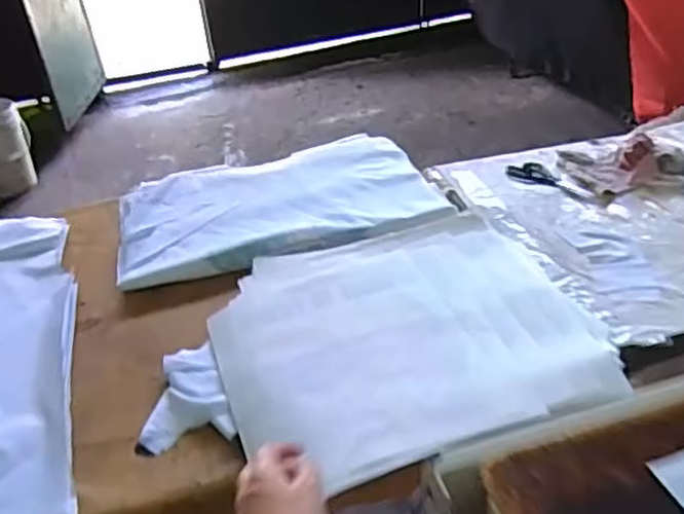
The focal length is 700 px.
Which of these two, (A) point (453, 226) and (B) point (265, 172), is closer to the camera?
(A) point (453, 226)

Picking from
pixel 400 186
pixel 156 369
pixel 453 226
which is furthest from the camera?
pixel 400 186

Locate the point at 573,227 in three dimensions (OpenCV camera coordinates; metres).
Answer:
(0.406, -0.051, 1.233)

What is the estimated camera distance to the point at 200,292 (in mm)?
1094

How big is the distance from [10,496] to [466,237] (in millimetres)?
684

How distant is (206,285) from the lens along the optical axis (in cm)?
109.8

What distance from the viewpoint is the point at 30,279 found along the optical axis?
1128 millimetres

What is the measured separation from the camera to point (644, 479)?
559 mm

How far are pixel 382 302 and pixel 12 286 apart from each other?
0.604 metres

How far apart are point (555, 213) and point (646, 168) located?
0.741ft

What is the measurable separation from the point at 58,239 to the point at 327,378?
620 mm

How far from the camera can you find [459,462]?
61.9 centimetres

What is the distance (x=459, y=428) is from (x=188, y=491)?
315 mm

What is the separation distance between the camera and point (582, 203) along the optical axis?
1.303m

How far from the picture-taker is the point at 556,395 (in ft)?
2.553

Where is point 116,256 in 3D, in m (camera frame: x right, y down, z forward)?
(-0.383, -0.001, 1.195)

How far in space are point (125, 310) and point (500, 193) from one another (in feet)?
2.349

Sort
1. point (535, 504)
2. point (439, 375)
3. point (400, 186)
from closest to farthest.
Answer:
1. point (535, 504)
2. point (439, 375)
3. point (400, 186)

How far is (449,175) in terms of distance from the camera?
4.588 ft

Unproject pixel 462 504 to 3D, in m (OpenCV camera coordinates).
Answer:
(0.104, 0.213, 0.607)

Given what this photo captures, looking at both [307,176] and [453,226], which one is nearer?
[453,226]

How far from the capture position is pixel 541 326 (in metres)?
0.864

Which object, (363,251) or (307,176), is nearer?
(363,251)
